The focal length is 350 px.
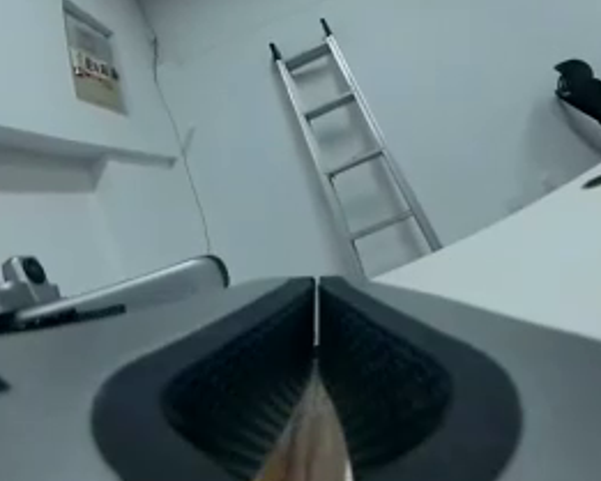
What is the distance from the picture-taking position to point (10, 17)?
873 mm

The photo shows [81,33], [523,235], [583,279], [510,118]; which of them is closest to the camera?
[583,279]

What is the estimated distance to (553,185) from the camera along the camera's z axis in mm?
2037

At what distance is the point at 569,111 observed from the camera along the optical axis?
1.944 m

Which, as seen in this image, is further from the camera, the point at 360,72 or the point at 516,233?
the point at 360,72

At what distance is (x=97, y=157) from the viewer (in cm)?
147.1

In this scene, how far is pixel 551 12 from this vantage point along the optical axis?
5.961 ft

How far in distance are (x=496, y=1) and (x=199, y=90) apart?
7.286 ft

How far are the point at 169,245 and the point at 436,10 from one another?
2241mm

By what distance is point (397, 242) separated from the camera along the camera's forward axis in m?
2.126

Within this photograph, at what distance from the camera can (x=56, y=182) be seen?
1.244 meters

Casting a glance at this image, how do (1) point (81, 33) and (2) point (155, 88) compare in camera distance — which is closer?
(1) point (81, 33)

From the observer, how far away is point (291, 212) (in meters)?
2.150

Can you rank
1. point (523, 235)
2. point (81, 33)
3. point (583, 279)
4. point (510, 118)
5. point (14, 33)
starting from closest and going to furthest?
point (583, 279) → point (523, 235) → point (14, 33) → point (81, 33) → point (510, 118)

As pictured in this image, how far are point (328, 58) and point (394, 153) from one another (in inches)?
29.16

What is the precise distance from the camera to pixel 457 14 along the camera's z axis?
187.7cm

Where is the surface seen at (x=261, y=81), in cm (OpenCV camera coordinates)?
(-26.0, -99.1, 204.3)

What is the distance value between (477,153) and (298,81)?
1.248m

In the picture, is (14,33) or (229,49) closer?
(14,33)

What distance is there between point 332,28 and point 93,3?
1500 millimetres

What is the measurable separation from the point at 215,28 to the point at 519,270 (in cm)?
229.8

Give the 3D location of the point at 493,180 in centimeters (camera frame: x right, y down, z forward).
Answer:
(123.3, -31.4, 205.0)

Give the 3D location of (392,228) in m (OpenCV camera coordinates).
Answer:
(0.553, -0.054, 2.115)
